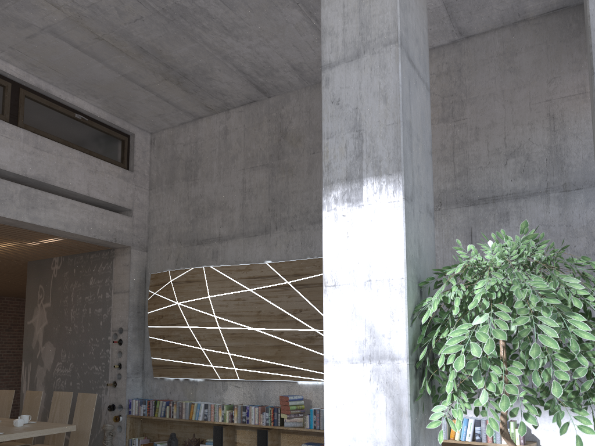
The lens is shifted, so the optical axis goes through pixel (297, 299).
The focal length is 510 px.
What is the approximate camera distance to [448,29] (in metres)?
5.50

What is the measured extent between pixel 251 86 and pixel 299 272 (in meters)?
2.52

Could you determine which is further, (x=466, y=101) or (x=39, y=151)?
(x=39, y=151)

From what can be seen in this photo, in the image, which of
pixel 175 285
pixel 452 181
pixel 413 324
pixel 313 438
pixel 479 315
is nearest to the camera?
pixel 479 315

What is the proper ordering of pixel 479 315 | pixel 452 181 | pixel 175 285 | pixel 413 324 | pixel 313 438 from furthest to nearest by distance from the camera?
pixel 175 285, pixel 313 438, pixel 452 181, pixel 413 324, pixel 479 315

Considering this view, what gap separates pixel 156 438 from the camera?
7.36m

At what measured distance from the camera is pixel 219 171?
7.25 meters

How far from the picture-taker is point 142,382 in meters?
7.59

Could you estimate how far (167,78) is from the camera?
21.1ft

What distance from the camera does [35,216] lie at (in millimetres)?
6262

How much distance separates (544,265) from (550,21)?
433 cm

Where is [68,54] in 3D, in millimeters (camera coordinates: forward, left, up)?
(5925, 2665, 2849)

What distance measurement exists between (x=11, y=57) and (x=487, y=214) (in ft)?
18.8

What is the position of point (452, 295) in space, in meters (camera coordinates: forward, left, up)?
(2.23, -0.68, 0.02)

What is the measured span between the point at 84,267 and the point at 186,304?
2250 millimetres

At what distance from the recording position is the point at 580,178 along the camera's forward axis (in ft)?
16.2

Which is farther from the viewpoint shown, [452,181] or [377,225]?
[452,181]

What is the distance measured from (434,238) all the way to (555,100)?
11.6 feet

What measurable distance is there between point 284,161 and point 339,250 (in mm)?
4633

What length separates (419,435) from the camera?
224 cm

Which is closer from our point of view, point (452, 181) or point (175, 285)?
point (452, 181)

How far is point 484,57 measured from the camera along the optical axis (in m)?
5.52

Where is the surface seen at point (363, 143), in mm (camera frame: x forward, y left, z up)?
(2368, -306, 728)
